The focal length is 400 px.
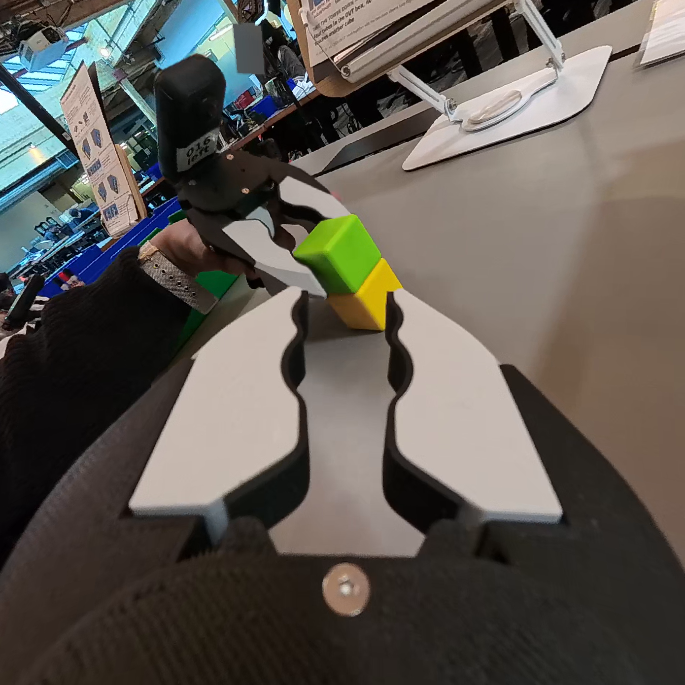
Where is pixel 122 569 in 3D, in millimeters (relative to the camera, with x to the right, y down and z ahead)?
(-31, 31, 59)

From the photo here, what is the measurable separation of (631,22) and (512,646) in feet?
2.153

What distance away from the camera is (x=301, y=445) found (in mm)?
76

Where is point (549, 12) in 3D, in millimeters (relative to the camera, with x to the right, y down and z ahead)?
(961, -1534, 1706)

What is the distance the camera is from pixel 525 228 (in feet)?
0.972

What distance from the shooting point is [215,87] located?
0.251m

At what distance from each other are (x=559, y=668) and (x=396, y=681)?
18mm

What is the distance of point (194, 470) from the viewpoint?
71mm

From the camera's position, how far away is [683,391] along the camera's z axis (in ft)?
0.547

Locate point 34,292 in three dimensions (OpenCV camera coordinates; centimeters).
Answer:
(-82.3, -14.2, 107.1)

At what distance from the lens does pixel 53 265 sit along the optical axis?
4.368 meters

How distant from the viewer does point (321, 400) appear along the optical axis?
0.297m

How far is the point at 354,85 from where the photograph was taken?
0.439m

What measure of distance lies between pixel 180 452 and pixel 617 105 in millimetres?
449

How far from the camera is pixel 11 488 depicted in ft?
1.124
